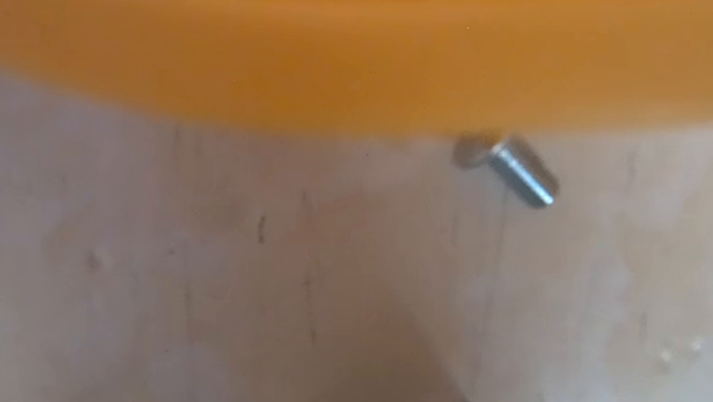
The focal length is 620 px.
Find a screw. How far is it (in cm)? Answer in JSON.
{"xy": [499, 151], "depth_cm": 9.3}
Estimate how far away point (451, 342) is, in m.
0.10
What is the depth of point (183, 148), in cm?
9.4
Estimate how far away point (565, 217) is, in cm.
9.5
